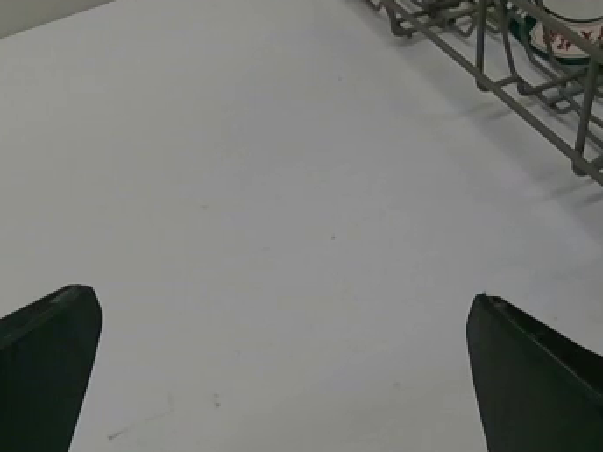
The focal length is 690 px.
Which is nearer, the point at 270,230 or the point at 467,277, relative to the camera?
the point at 467,277

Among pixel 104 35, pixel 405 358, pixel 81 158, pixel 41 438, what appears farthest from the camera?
pixel 104 35

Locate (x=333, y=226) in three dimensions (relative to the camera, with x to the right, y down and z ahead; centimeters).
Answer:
(1.7, 0.1, 36.3)

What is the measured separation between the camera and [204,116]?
1.470ft

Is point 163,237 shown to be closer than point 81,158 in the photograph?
Yes

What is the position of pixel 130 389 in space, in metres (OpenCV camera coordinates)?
(-0.077, 0.074, 0.310)

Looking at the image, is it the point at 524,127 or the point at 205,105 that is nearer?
the point at 524,127

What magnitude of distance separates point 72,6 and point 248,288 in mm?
350

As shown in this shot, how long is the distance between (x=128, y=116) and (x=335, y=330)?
228mm

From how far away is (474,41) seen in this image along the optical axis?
18.34 inches

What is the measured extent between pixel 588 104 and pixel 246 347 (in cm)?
21.1

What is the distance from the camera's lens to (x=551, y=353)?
10.7 cm

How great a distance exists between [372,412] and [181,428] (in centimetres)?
8.2

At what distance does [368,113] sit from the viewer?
42.9 centimetres

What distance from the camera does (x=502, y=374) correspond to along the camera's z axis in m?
0.125

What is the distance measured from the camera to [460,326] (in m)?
0.310

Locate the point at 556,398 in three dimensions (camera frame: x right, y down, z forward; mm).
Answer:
(37, 25, 98)

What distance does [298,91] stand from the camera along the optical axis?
453 millimetres

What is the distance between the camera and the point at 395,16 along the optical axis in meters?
0.481

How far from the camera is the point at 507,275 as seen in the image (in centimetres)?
32.6

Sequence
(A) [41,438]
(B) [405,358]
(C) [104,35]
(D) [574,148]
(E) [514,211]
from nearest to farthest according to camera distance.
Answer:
(A) [41,438] → (B) [405,358] → (E) [514,211] → (D) [574,148] → (C) [104,35]

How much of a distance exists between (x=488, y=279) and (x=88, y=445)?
0.640ft

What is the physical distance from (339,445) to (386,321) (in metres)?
0.065
